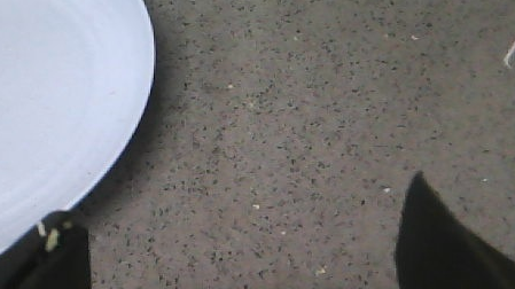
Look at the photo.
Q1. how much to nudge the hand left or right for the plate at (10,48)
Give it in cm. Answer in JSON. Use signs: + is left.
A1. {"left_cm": 13.2}

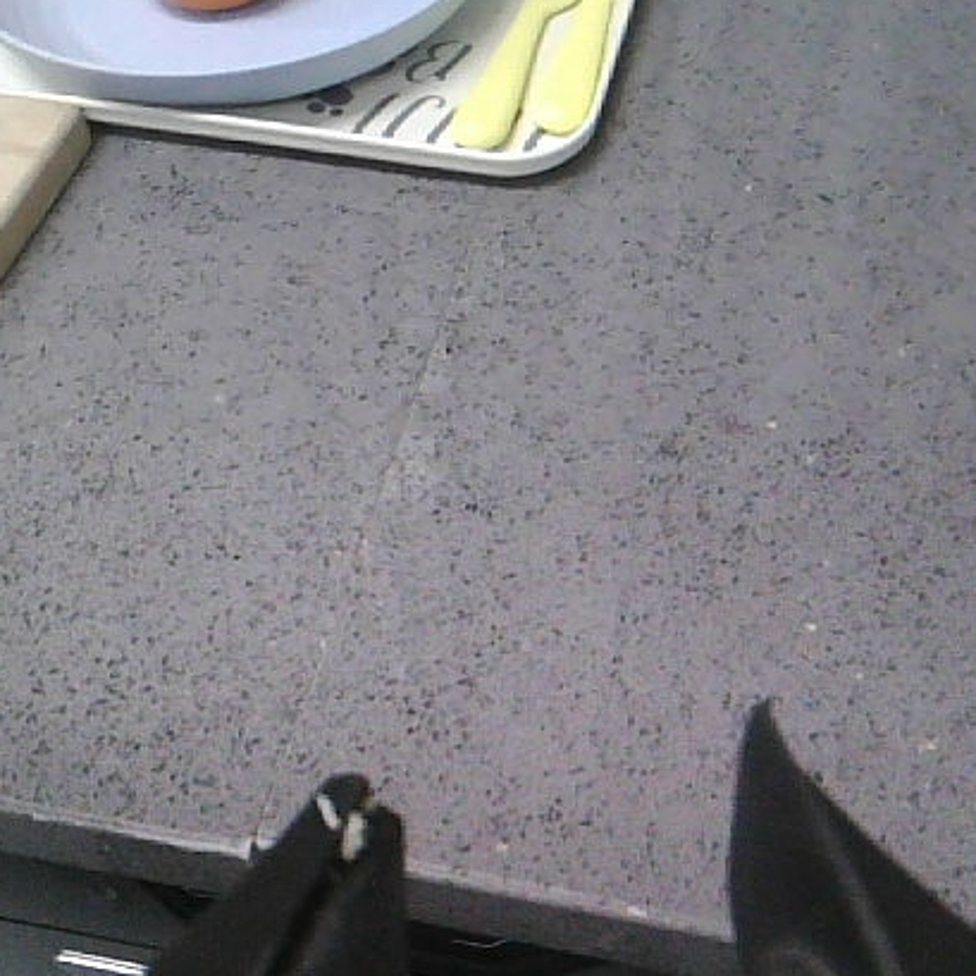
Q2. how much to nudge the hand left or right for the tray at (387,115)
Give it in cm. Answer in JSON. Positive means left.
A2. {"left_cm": 6.3}

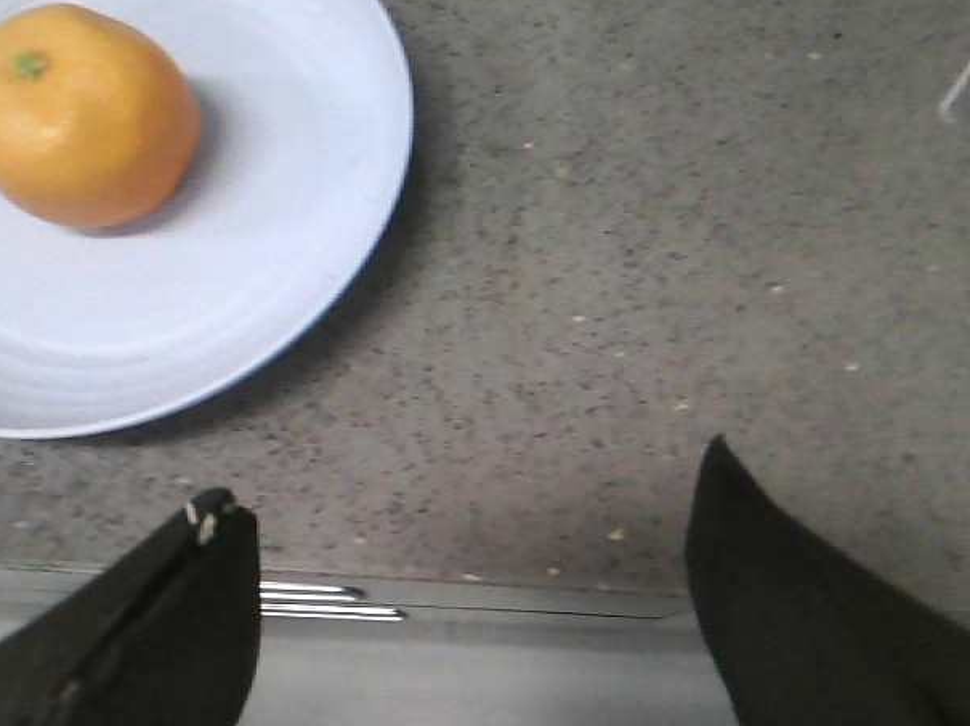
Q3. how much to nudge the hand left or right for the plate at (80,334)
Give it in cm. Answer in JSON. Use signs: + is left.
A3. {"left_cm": 13.5}

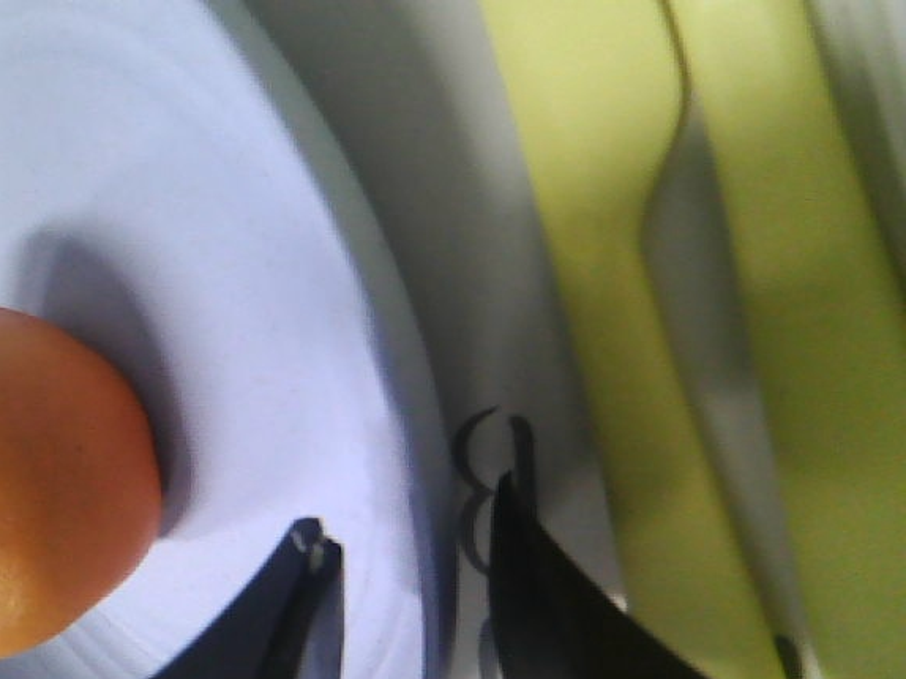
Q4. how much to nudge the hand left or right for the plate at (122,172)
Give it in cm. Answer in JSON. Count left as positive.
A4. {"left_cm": 5.8}

